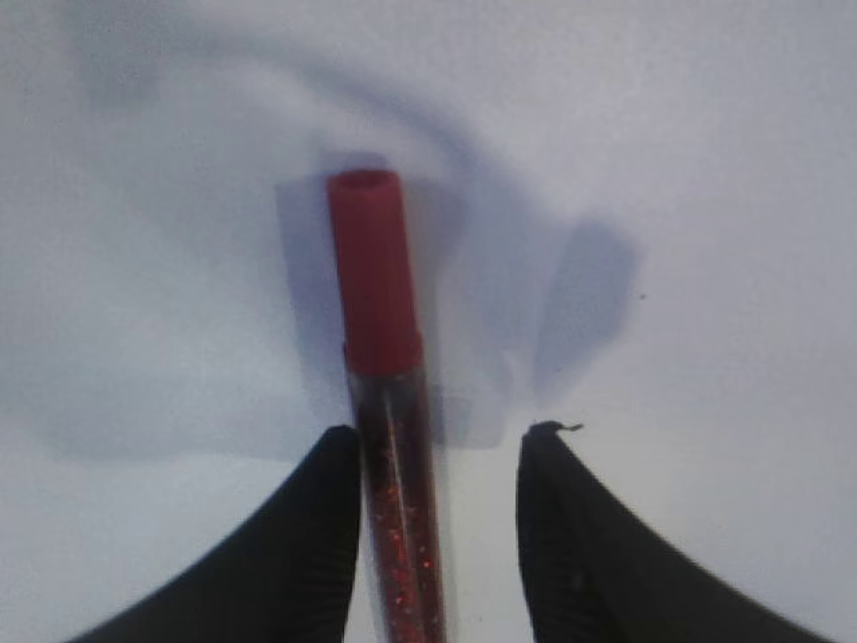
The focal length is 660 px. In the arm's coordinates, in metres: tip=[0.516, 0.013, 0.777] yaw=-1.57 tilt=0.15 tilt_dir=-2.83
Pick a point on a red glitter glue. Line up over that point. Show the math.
Red glitter glue: at (382, 401)
Spot straight below the gripper: (440, 458)
Error right in the image ≈ -0.010 m
Error up in the image ≈ 0.016 m
Image right, in the arm's axes = (cos(yaw), sin(yaw)) = (cos(-1.57), sin(-1.57)) = (0.001, -1.000)
Image up, in the arm's axes = (-sin(yaw), cos(yaw)) = (1.000, 0.001)
Move = error right × image right + error up × image up = -0.010 × (0.001, -1.000) + 0.016 × (1.000, 0.001) = (0.016, 0.010) m
Goal = tip + move = (0.516, 0.013) + (0.016, 0.010) = (0.532, 0.023) m
Distance to move = √(0.016² + 0.010²) = 0.019 m
Lined up already (within 0.02 m)? 0.019 < 0.02, so yes
